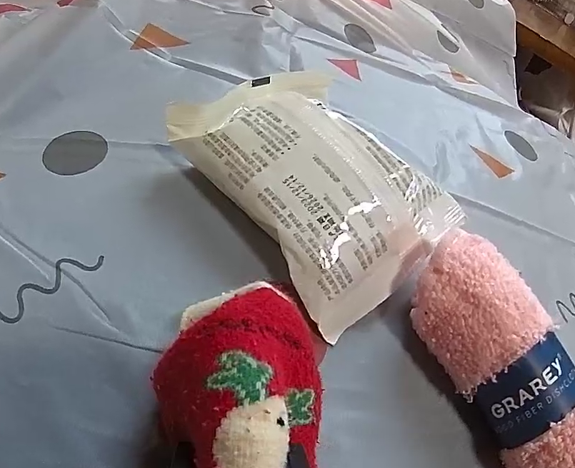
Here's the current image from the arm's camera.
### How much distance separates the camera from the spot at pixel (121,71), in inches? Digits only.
9

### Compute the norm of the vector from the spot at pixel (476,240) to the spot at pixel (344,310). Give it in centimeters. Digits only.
6

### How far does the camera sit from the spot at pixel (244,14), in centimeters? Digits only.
27

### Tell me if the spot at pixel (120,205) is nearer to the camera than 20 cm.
Yes.

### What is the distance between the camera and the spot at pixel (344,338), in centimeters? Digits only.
16

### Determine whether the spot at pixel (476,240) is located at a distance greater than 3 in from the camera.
Yes.

